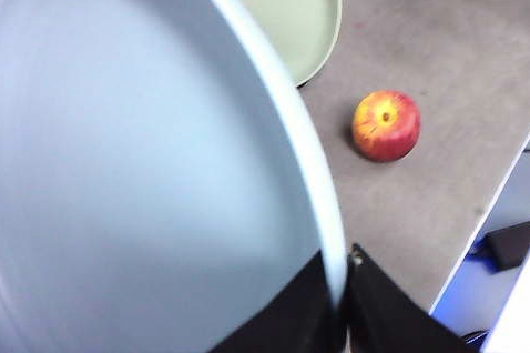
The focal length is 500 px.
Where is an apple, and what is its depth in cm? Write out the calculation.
Position in the image: (388, 119)
Endpoints: (385, 90), (385, 161)
Size in the image = 161 − 90 = 71 px
Real size ≈ 7.3 cm
Distance = focal length × real size ÷ size in the image = 500 × 7.3 ÷ 71 = 51.4 cm
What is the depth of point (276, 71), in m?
0.11
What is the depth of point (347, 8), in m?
0.67
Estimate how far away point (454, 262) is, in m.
0.49
